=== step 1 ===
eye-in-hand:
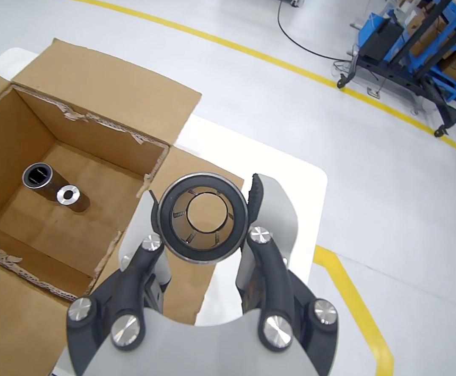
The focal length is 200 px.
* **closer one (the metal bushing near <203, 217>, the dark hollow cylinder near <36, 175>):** the metal bushing
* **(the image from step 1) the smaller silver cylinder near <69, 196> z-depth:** 33.8 cm
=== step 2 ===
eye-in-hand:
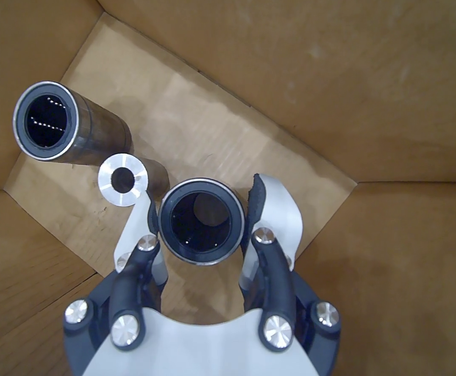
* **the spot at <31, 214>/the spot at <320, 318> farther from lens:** the spot at <31, 214>
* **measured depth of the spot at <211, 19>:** 10.4 cm
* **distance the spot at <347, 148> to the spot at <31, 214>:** 29.4 cm
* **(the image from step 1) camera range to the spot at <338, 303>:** 95.6 cm
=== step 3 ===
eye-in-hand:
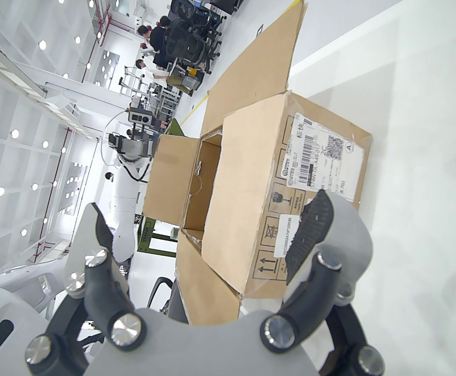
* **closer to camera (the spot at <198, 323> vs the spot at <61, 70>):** the spot at <198, 323>
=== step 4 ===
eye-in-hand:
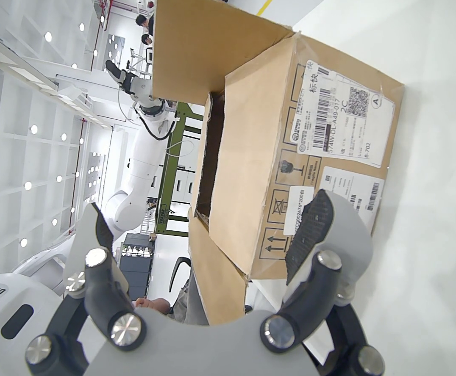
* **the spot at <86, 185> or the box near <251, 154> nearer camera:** the box near <251, 154>
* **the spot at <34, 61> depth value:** 384.7 cm
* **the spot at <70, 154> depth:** 604.9 cm
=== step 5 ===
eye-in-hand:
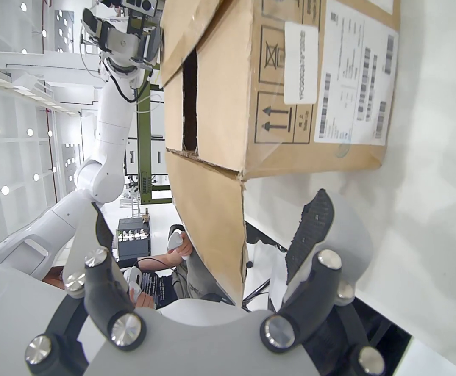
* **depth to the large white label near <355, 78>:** 16.1 cm
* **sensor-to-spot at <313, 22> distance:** 13.4 cm
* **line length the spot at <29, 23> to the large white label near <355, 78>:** 822.7 cm
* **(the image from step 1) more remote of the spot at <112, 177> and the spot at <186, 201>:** the spot at <112, 177>
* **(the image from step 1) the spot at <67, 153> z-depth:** 40.6 cm
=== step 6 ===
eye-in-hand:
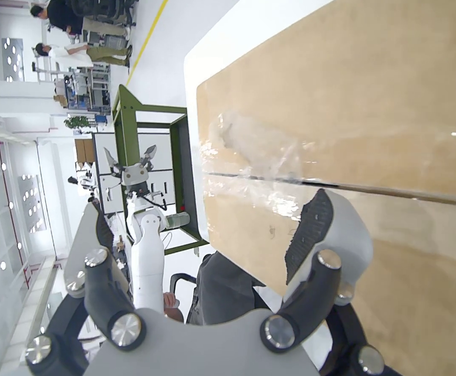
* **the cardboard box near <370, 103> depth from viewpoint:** 11.7 cm
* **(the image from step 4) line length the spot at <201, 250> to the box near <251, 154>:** 22.2 cm
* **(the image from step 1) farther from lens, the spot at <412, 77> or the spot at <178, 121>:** the spot at <412, 77>
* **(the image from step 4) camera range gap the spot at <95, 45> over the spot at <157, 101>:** 534.4 cm
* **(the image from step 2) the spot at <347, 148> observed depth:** 13.8 cm
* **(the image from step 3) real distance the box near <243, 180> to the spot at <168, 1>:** 706.0 cm
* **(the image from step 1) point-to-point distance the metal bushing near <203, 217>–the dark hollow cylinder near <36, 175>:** 40.3 cm
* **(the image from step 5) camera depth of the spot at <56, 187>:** 589.5 cm
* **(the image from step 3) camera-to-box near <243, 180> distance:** 25.8 cm
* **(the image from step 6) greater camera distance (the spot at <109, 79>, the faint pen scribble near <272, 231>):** the spot at <109, 79>
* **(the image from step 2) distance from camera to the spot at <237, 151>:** 17.9 cm
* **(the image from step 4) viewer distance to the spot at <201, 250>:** 36.3 cm
